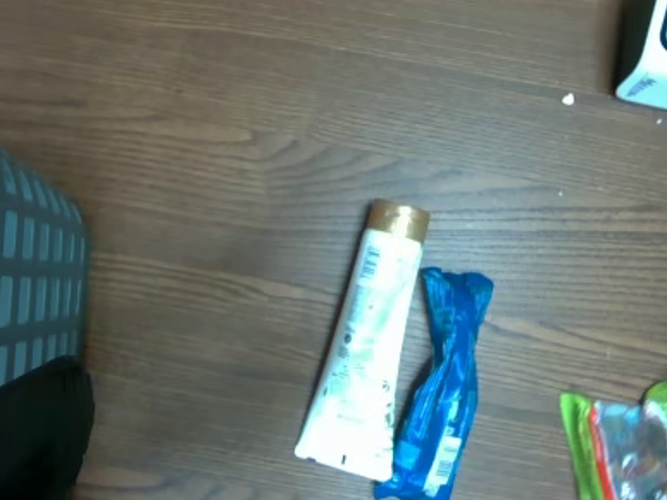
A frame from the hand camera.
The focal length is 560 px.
to point at the tube at <345, 440> how must the gripper move in left right and up down
I need it in mm. No need to be exact.
Answer: 24 mm left and 292 mm down
How far must the jaws travel forward to reach the level of the tube at <345, 440>, in mm? No need to be exact.
Answer: about 233 mm
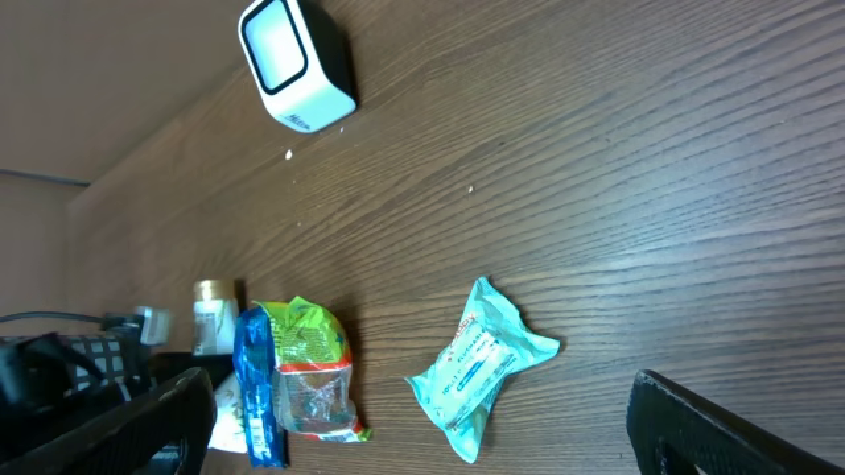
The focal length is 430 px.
How far must the jaws travel forward to reach the level of the packet at <312, 375>, in mm? No need to be exact.
Answer: about 251 mm
